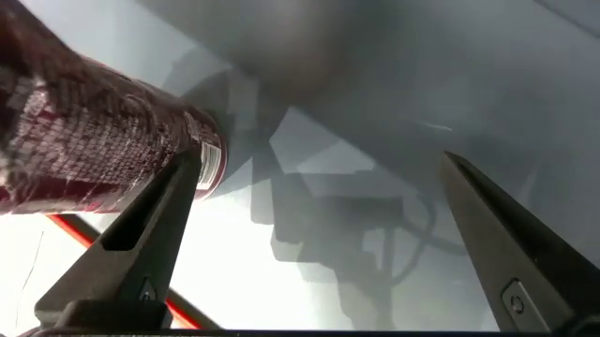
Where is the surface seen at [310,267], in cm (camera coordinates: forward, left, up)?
(19.6, -0.7, -6.4)

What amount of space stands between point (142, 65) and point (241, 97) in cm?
7.4

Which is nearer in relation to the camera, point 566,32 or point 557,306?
point 557,306

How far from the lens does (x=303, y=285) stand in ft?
0.640

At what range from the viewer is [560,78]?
0.662 feet

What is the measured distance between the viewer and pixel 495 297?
0.088m

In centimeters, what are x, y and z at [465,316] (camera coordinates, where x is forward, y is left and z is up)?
(18.8, -10.3, -9.3)

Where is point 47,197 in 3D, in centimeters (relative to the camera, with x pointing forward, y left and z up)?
(9.2, 7.6, -0.9)

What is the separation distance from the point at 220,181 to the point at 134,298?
0.134m

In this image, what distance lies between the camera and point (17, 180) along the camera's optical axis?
0.081 metres

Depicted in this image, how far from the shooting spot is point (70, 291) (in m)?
0.066

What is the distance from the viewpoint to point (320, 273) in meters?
0.196

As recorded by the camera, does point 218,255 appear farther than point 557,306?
Yes

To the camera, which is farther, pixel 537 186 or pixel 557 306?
pixel 537 186

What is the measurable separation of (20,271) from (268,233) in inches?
6.80

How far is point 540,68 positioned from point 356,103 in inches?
4.87

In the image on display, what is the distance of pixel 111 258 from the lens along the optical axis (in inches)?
2.88

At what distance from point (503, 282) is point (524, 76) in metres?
0.184

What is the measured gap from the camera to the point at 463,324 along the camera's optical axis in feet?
0.617

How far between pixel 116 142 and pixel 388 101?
0.549 feet

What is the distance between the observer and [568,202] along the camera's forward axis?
197 millimetres
